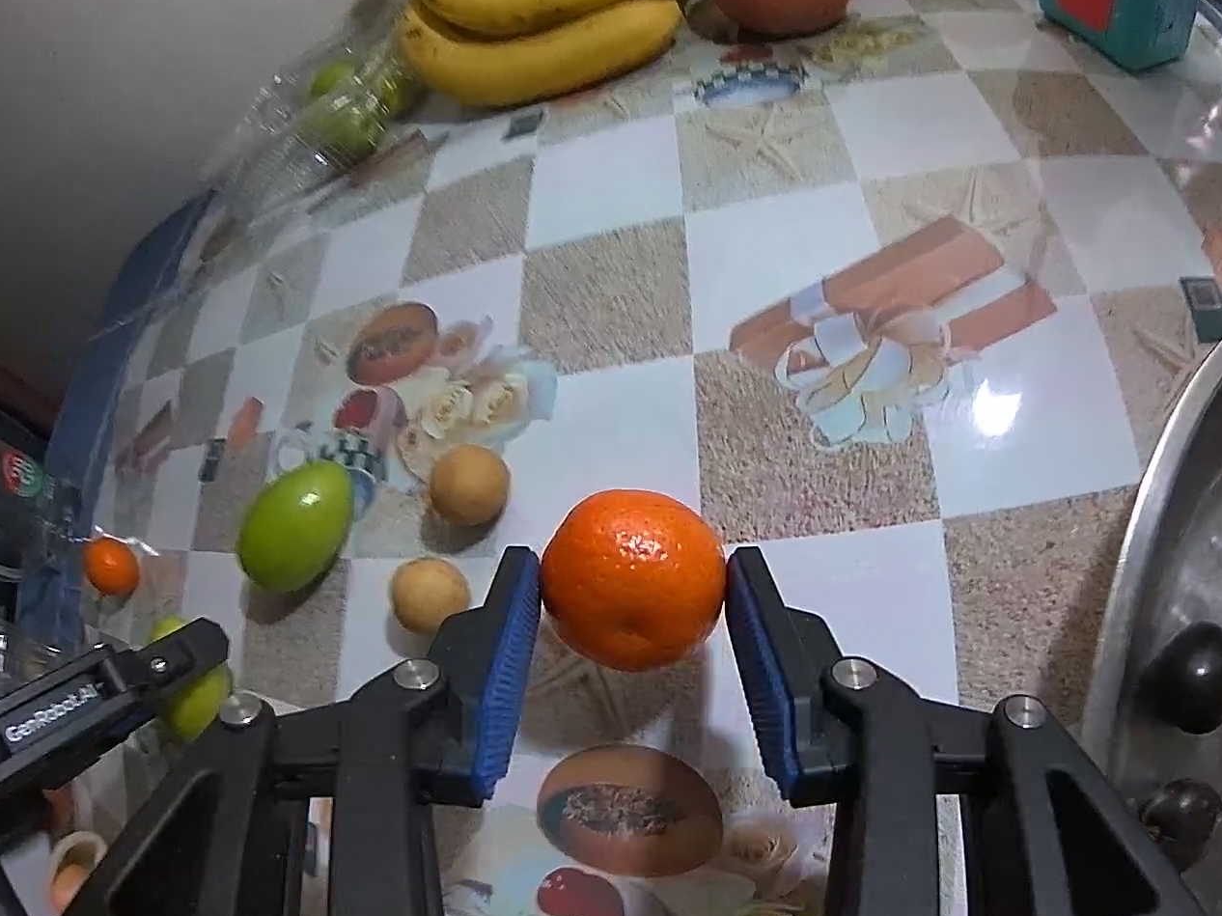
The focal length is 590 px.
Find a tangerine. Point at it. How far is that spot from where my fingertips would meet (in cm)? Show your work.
Where the fingertips would meet: at (631, 575), depth: about 12.9 cm
Tangerine: at (632, 579), depth: about 11.0 cm
Forward = object depth - fingertip depth = 11.0 - 12.9 = -1.9 cm
Right of the fingertips: about 0.0 cm
Down from the fingertips: about -0.4 cm
Total distance = sqrt(forward^2 + right^2 + down^2) = sqrt((-1.9)^2 + 0.0^2 + (-0.4)^2) = 1.9 cm
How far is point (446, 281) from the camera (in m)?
0.24
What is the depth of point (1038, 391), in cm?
14.1
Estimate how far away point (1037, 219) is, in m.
0.16
